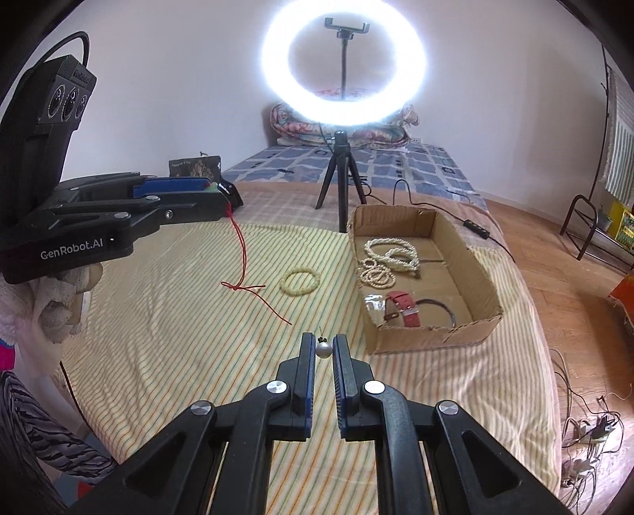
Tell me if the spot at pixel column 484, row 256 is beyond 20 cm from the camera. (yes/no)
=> yes
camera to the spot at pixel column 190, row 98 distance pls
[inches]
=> It's about 23.7 in away.
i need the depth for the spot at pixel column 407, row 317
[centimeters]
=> The camera is 23.9 cm from the spot at pixel column 407, row 317.
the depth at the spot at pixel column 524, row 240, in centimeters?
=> 105.2 cm from the camera.
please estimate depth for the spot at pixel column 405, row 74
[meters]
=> It's 0.281 m away.
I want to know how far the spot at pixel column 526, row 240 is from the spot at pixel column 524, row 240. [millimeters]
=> They're about 24 mm apart.
